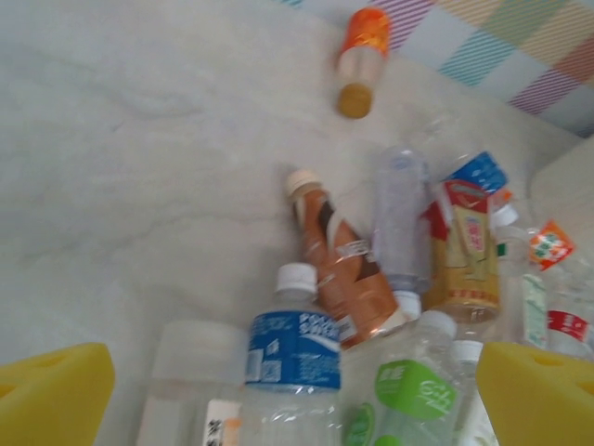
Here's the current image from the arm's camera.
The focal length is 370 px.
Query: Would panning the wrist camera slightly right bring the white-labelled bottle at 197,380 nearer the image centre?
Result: no
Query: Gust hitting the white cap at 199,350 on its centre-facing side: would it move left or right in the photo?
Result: left
